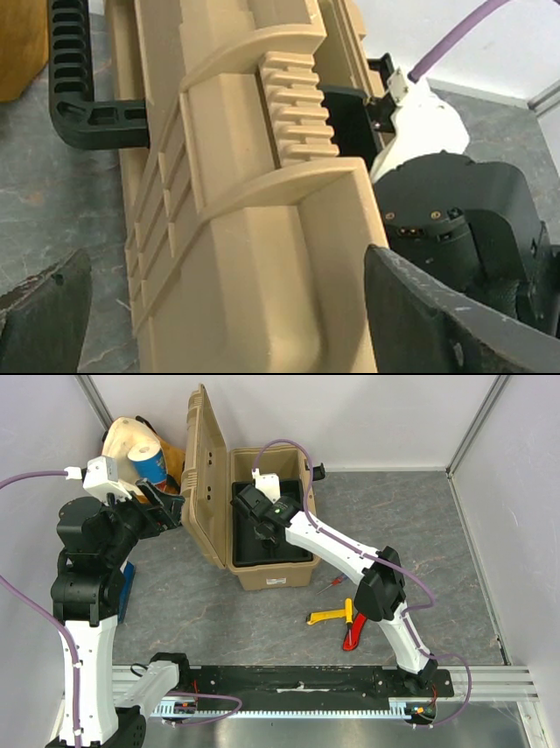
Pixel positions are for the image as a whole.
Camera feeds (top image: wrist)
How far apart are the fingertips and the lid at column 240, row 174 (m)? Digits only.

0.050

